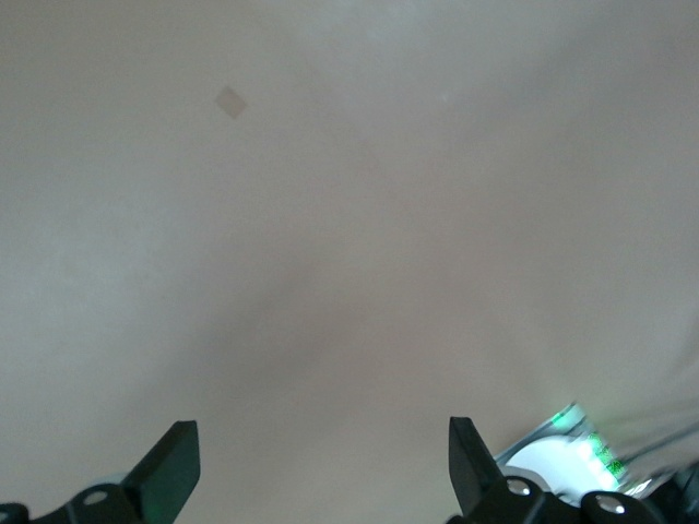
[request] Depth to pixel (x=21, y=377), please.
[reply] 21.3 inches
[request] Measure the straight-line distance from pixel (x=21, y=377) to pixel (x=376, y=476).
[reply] 20.2 inches
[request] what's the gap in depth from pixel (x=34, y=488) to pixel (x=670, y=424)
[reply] 4.1 inches
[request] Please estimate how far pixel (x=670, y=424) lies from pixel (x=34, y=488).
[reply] 38.5 inches
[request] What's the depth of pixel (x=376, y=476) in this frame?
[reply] 25.9 inches
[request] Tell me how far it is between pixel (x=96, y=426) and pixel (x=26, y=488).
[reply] 5.5 inches
